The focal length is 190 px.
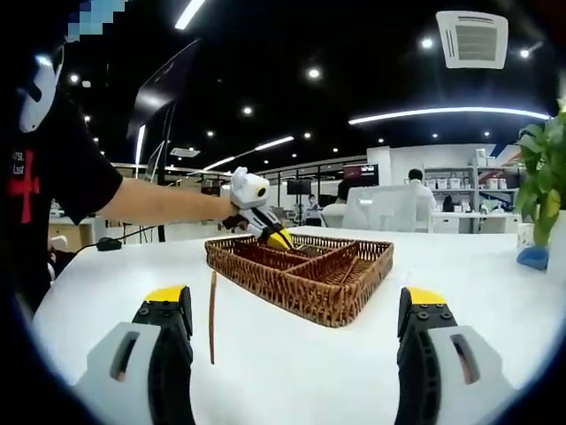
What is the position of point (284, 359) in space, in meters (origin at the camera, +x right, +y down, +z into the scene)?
(-0.007, 0.143, 0.132)

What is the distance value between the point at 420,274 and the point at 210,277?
1.355 feet

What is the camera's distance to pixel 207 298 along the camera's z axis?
0.771 feet

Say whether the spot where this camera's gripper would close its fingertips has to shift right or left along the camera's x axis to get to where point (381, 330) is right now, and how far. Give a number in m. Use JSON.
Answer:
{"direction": "right", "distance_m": 0.088}

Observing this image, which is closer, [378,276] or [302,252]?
[378,276]

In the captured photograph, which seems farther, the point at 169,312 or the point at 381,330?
the point at 381,330

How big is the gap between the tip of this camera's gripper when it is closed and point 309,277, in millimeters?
163

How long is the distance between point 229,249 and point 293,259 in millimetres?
200

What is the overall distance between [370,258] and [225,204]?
13.74 inches

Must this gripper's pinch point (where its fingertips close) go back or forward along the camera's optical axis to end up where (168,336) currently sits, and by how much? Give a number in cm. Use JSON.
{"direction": "back", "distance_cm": 7.8}

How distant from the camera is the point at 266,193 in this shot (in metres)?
0.41

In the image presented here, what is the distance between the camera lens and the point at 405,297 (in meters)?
0.09

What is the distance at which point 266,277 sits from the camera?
0.802 feet

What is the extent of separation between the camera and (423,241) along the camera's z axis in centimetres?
58.4

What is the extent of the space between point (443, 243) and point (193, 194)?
78.7 cm

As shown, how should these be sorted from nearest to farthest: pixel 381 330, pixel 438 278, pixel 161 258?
pixel 381 330, pixel 438 278, pixel 161 258

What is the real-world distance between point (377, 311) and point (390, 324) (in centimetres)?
3.5

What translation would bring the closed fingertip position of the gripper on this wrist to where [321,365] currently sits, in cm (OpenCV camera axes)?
(1.5, 8.7, -0.7)

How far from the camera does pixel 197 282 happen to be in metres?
0.28

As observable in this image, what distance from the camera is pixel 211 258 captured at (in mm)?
365

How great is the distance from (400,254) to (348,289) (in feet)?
1.20

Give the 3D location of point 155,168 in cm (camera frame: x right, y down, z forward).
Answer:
(-55.6, -15.4, 59.8)

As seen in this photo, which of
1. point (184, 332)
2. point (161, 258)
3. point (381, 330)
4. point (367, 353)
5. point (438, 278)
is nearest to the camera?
point (184, 332)

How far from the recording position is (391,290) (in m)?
0.25

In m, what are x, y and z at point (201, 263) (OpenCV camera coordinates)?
(-0.217, 0.135, 0.394)

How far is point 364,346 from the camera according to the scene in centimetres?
13.7

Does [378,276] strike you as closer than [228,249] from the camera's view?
Yes
